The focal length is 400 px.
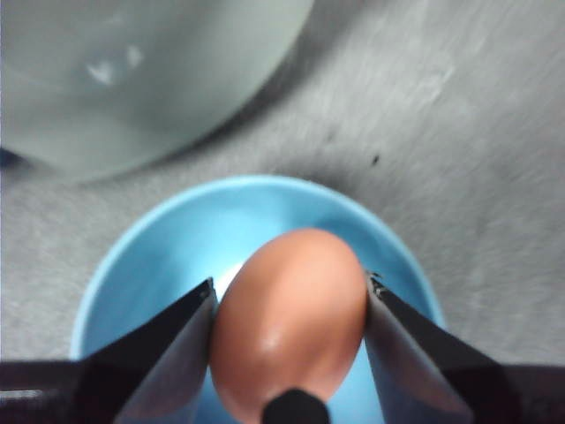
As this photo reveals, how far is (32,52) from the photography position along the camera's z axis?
0.20m

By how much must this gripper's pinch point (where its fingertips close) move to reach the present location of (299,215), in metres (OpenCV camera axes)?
(0.004, -0.024, 0.016)

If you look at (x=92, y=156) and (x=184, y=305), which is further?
(x=92, y=156)

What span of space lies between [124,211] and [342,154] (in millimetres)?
107

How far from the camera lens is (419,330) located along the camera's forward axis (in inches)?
3.76

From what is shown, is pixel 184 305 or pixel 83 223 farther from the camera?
pixel 83 223

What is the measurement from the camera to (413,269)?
129 mm

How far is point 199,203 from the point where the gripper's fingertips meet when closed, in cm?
4.2

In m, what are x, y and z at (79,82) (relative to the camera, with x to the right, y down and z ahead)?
(-0.102, -0.062, 0.195)

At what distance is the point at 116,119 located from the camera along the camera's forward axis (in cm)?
17.4

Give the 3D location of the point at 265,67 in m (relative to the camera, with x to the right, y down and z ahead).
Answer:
(-0.010, -0.057, 0.158)

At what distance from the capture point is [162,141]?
157 millimetres

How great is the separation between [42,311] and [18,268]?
23 millimetres

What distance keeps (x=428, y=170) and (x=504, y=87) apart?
2.20 inches

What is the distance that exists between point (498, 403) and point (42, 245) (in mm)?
197

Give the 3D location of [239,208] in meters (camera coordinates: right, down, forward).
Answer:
(-0.018, -0.001, 0.145)

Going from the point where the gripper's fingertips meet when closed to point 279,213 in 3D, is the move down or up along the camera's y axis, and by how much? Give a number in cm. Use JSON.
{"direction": "up", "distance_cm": 2.5}

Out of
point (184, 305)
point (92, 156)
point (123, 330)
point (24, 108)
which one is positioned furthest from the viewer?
point (24, 108)

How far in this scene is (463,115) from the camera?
7.59 inches

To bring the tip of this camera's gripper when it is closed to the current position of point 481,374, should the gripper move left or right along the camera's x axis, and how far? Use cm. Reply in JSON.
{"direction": "right", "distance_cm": 3.3}

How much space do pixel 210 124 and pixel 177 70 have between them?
1.44 inches

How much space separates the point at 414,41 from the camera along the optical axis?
0.20 metres

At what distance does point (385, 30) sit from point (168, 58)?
107 millimetres

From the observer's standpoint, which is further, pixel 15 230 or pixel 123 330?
pixel 15 230

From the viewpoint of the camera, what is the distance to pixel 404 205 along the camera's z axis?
0.19m

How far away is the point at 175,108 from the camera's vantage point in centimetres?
16.7

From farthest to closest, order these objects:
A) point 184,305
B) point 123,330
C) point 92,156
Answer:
point 92,156 → point 123,330 → point 184,305
